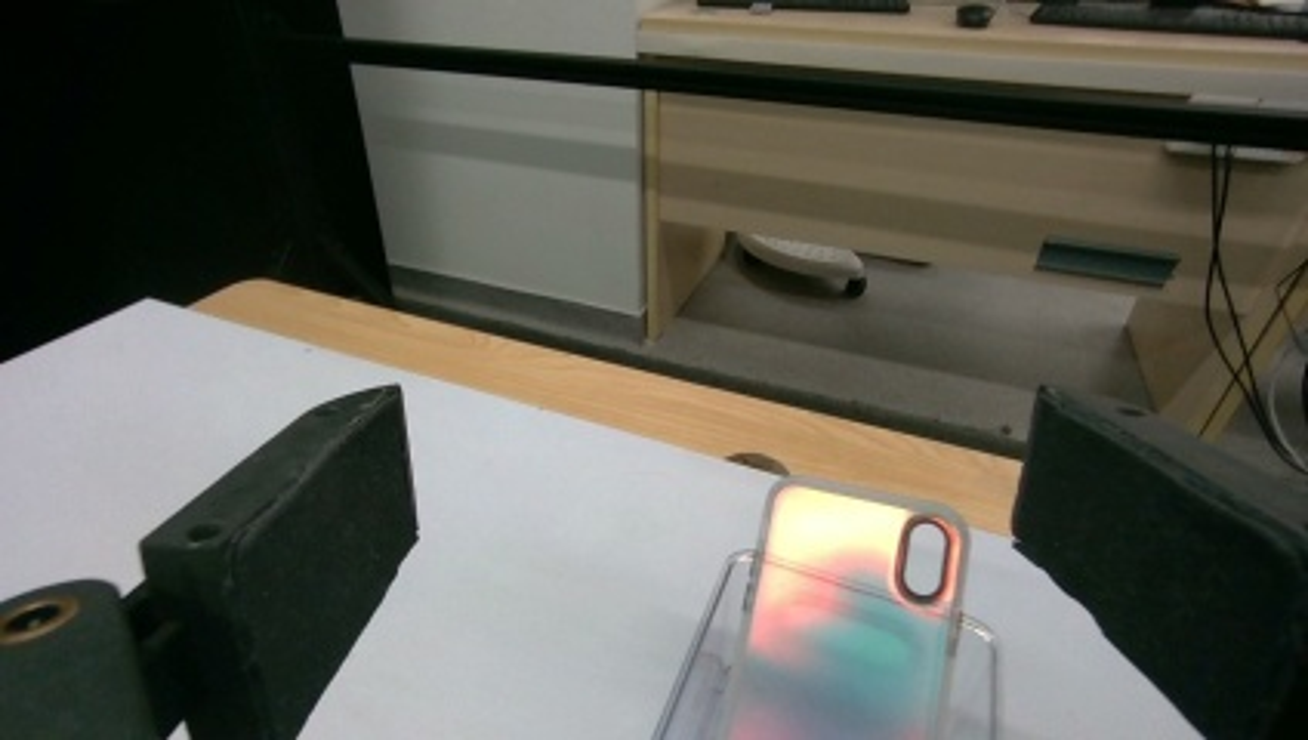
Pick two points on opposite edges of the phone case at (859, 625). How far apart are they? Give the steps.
Actual span ≈ 7.4 cm
Opposite edges: (747, 604), (956, 644)
Apparent span = √((956 − 747)² + (644 − 604)²) = 213 px
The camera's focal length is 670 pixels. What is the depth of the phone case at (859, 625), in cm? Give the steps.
Distance = focal length × actual span / apparent span = 670 × 7.4 / 213 = 23.3 cm
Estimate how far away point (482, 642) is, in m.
0.311
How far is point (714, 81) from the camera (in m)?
1.008
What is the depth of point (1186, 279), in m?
1.179
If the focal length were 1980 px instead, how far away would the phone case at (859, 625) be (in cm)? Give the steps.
Distance = focal length × actual span / apparent span = 1980 × 7.4 / 213 = 68.8 cm
